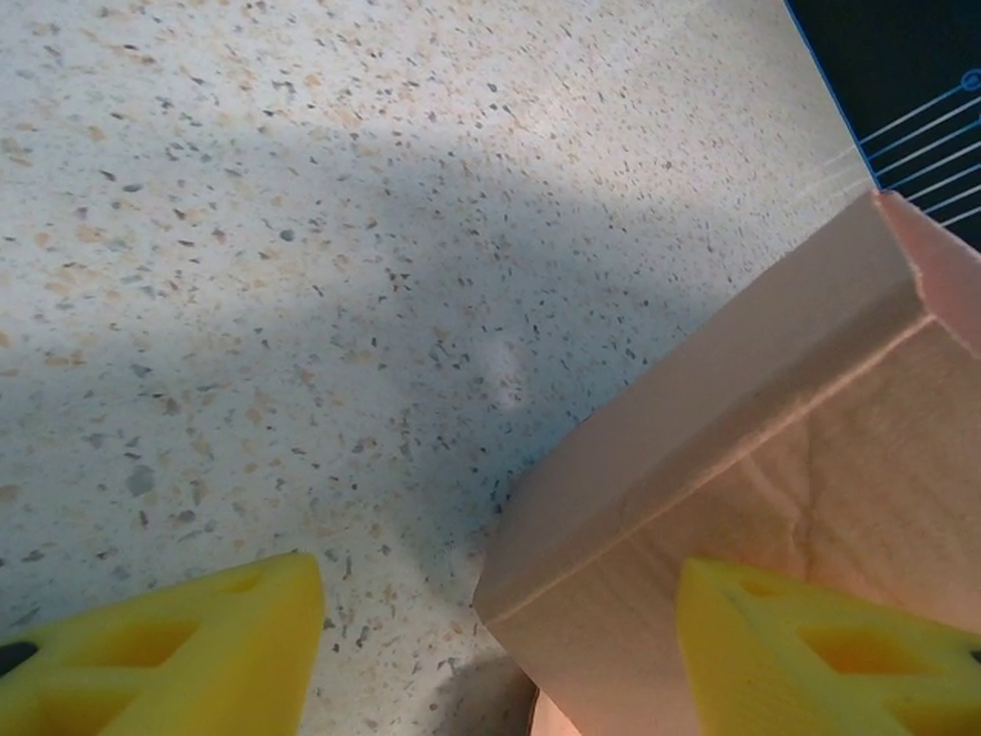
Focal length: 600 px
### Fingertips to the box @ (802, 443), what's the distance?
It measures 49 millimetres.

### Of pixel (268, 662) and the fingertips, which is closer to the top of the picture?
The fingertips are nearer the top of the picture than pixel (268, 662).

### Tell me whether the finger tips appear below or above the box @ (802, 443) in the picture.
In the picture, the finger tips are below the box @ (802, 443).

